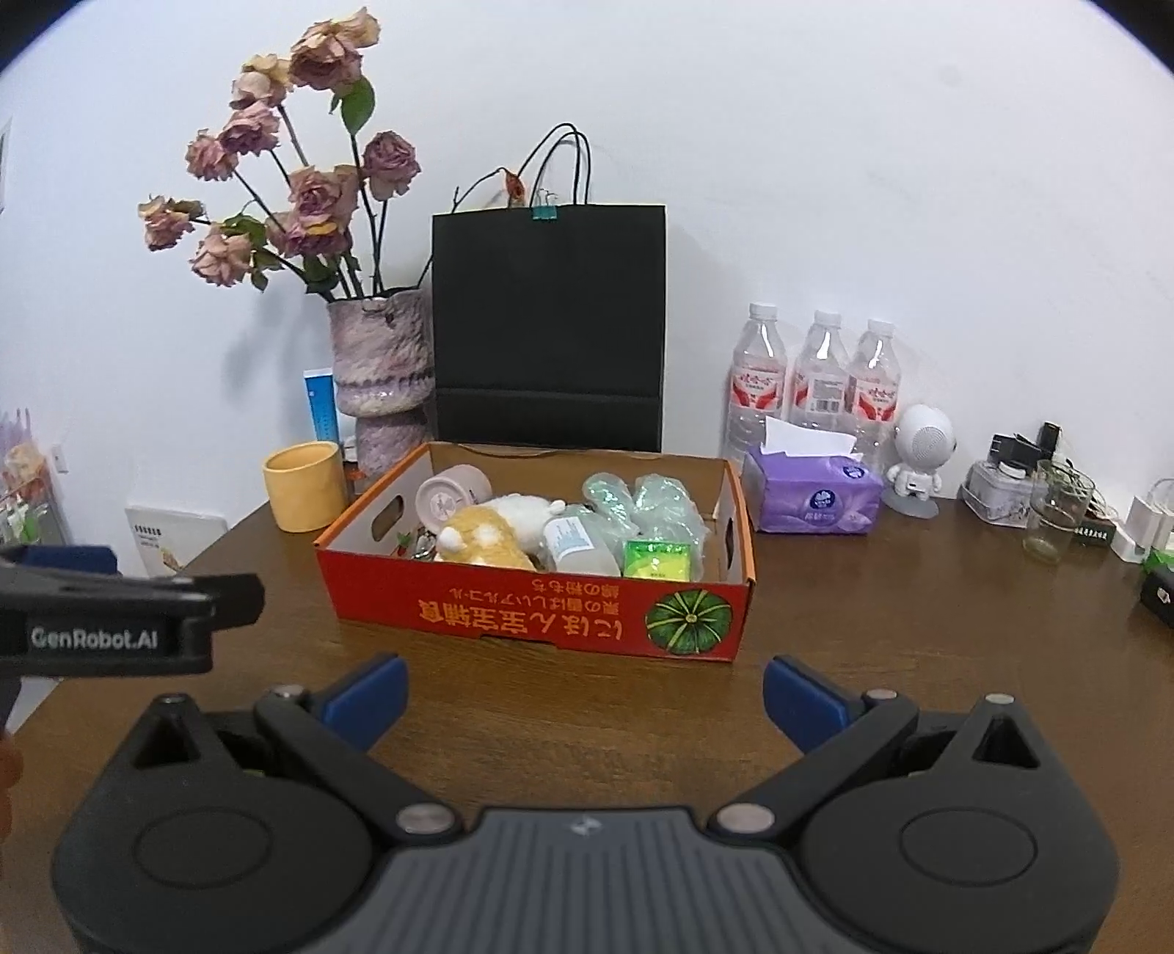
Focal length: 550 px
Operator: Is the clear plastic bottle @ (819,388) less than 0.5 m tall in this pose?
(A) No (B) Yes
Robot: B
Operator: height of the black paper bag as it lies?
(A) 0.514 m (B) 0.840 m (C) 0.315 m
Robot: C
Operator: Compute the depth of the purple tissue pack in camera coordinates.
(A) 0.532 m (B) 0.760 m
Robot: A
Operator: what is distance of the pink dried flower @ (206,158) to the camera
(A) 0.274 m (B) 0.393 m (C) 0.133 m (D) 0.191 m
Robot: B
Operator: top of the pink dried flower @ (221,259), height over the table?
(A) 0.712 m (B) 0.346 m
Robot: B
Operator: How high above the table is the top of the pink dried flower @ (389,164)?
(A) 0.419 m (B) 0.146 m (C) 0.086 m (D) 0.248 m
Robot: A
